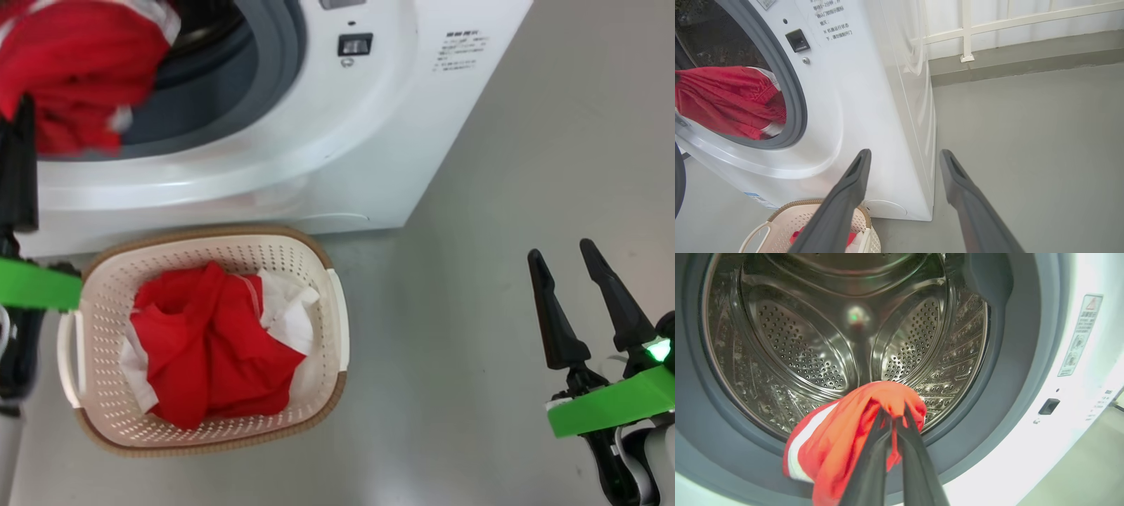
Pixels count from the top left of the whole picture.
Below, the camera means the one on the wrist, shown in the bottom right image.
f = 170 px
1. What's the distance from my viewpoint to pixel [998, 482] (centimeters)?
25.4cm
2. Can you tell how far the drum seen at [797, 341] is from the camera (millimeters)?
446mm
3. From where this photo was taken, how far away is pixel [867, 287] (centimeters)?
40.2cm
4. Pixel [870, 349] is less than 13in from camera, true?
no
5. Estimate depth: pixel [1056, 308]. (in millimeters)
131mm
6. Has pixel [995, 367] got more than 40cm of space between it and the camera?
no
